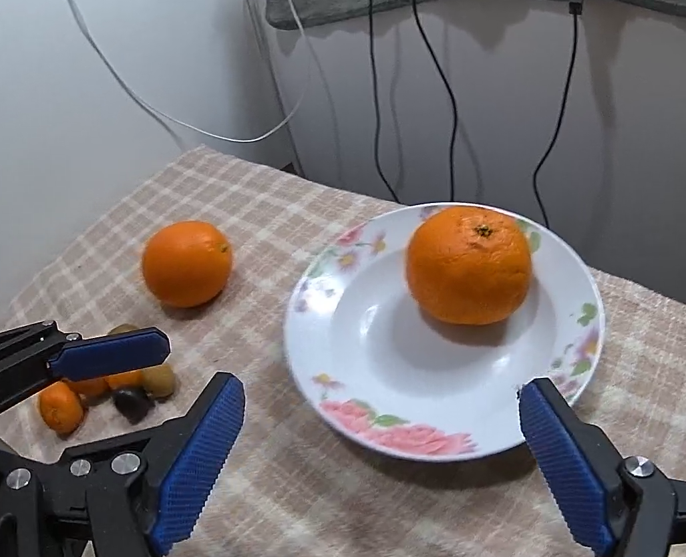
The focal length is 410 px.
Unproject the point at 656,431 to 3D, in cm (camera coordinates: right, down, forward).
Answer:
(16.7, 8.5, 16.2)

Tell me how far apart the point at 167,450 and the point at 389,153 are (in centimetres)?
52.5

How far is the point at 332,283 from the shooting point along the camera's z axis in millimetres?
259

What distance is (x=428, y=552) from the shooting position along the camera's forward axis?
0.519 ft

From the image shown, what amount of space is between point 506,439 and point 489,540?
5.3 cm

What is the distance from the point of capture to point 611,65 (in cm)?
27.6

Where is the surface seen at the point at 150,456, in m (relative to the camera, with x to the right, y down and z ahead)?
(-0.043, 0.039, 0.078)

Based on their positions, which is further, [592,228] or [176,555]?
[592,228]

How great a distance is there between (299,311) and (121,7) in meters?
0.449

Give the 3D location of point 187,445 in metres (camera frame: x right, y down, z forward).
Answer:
(-0.035, 0.037, 0.082)

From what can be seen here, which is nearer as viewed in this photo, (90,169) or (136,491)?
(136,491)

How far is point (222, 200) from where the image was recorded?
1.336 feet

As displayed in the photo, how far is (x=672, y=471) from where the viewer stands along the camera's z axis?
5.68 inches

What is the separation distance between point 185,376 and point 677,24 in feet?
1.558

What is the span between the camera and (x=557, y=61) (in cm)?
31.1

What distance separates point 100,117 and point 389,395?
463 mm

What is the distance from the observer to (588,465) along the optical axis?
6.7 centimetres

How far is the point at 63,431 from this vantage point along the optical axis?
23.2 centimetres

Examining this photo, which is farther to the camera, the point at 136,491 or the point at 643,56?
the point at 643,56

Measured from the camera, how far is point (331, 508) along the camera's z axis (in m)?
0.184

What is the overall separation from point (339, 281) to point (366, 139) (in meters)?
0.358

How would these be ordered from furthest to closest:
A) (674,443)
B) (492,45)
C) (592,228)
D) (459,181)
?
(459,181)
(592,228)
(492,45)
(674,443)

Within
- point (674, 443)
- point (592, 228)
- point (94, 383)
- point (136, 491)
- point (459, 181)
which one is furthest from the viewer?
point (459, 181)
